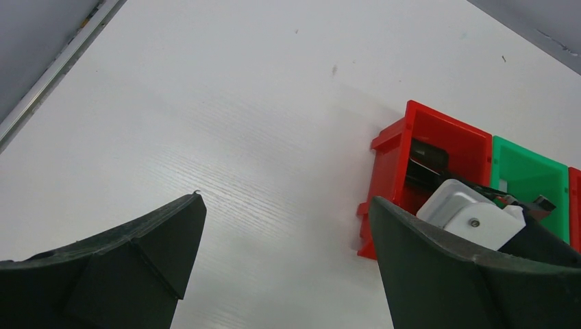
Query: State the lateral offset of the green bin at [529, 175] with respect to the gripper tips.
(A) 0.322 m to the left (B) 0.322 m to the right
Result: (B) 0.322 m to the right
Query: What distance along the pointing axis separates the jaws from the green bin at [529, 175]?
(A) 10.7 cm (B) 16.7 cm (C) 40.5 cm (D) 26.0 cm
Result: (B) 16.7 cm
